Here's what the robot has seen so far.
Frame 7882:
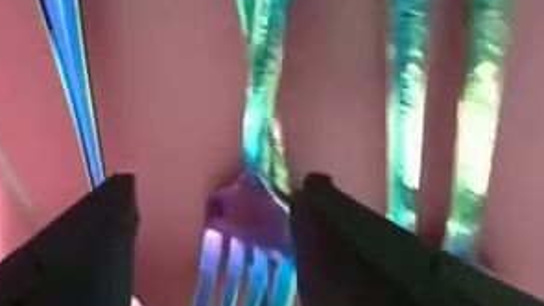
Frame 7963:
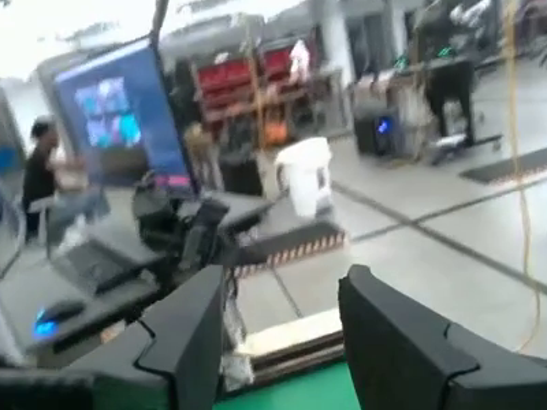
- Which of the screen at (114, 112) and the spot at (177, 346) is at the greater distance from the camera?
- The screen at (114, 112)
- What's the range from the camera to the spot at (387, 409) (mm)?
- About 79 mm
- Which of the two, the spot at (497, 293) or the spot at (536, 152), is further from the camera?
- The spot at (536, 152)
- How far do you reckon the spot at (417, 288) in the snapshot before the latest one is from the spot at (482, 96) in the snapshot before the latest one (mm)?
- About 64 mm
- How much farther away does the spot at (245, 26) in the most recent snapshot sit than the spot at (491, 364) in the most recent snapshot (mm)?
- About 5096 mm
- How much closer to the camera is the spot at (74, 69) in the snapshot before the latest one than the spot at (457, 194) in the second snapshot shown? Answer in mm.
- 3925 mm
